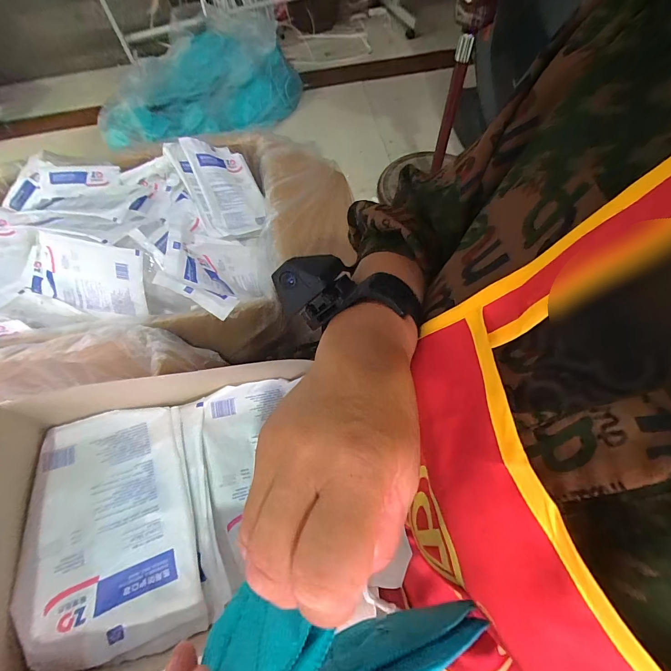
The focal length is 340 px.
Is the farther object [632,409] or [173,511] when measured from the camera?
[173,511]

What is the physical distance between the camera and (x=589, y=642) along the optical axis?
0.414 ft

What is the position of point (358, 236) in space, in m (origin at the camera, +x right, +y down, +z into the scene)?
(0.020, -0.089, 0.307)

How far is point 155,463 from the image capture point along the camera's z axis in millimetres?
329

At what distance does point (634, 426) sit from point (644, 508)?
0.030 metres

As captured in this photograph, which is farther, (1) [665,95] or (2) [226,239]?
(2) [226,239]

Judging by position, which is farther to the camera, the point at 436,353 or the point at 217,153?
the point at 217,153

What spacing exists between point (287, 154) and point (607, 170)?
68.3 centimetres

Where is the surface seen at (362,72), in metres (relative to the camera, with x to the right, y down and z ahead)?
(0.165, -1.631, 2.118)

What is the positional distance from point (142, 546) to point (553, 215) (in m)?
0.382

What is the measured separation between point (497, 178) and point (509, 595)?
0.742 feet

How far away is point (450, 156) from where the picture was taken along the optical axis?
1.577 metres

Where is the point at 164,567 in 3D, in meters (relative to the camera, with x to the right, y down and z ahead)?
(-0.143, 0.194, 0.286)

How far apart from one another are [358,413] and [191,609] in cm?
26.3

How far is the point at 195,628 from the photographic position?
0.910ft

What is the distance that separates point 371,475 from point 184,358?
1.501 feet

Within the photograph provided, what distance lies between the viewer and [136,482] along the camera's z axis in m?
0.317

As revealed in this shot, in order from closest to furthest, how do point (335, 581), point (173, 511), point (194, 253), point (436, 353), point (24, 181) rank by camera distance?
point (335, 581) → point (436, 353) → point (173, 511) → point (194, 253) → point (24, 181)

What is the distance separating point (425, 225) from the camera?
0.835 feet

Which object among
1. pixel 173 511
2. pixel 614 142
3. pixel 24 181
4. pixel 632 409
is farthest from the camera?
pixel 24 181

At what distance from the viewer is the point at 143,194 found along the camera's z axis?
0.635 meters

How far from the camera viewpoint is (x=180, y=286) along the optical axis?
502mm

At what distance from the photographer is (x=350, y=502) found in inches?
4.59
